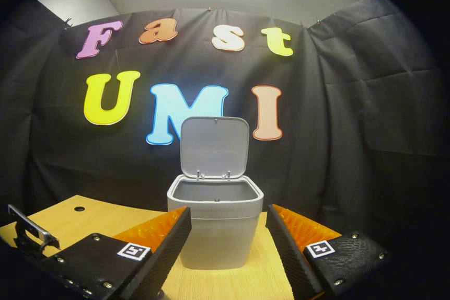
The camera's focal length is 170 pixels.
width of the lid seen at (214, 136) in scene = 20.1 cm
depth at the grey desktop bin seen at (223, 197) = 50.0 cm
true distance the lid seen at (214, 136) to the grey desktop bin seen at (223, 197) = 22.3 cm
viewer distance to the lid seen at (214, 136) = 47.7 cm
